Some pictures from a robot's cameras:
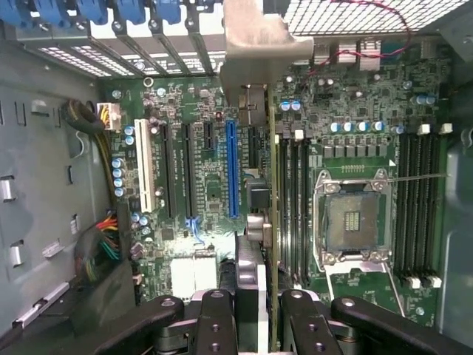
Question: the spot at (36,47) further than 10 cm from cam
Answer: Yes.

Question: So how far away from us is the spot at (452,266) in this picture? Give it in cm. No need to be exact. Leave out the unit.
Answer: 28

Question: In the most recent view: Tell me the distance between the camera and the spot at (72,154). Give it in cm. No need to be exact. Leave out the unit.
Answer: 23

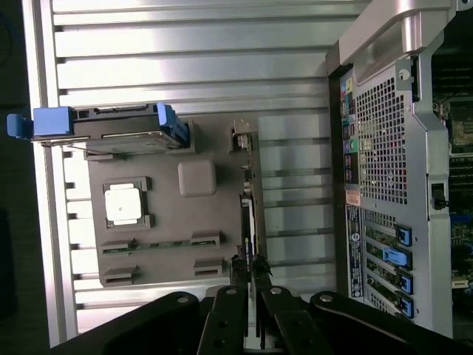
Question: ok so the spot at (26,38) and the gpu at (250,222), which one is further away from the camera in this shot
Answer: spot at (26,38)

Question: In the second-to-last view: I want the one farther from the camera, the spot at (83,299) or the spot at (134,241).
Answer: spot at (134,241)

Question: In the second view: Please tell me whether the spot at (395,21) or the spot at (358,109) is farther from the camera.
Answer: spot at (358,109)

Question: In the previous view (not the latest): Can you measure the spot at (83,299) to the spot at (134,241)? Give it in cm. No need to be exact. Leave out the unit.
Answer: 10

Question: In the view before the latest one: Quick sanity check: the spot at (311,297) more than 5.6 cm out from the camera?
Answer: Yes.

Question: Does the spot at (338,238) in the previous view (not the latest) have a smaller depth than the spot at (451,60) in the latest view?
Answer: Yes.

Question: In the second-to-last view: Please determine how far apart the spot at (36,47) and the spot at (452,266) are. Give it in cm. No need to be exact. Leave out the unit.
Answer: 38

